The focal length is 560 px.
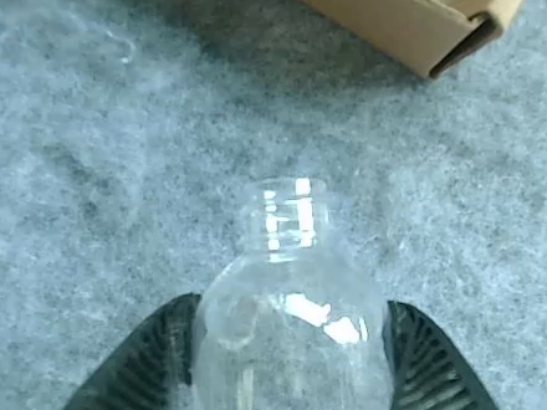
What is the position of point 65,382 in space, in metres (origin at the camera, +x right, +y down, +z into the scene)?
(-0.053, 0.045, 0.147)

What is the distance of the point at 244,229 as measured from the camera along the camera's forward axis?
0.495 feet

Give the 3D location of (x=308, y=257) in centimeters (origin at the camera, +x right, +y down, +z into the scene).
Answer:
(0.9, 1.3, 13.6)

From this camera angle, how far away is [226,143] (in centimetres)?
15.3

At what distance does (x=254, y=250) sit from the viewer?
0.474 ft

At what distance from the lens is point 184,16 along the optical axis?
15.5 cm

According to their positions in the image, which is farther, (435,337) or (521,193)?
(521,193)

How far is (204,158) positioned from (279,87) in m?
0.028

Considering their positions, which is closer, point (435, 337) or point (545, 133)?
point (435, 337)

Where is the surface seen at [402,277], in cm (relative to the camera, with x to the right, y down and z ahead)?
(3.5, 2.0, 15.1)

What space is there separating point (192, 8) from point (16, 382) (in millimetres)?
107

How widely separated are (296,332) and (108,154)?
0.068 meters

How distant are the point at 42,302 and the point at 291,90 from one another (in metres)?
0.085

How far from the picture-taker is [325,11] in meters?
0.152

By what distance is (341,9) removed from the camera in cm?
14.4

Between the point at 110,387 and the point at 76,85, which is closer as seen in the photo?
the point at 110,387

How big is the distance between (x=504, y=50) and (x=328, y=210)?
0.069 m

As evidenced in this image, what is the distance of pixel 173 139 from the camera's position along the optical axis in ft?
0.499

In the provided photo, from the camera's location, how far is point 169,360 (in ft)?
0.348

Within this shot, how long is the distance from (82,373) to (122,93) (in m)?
0.073

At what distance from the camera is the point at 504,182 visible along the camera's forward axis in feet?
0.504
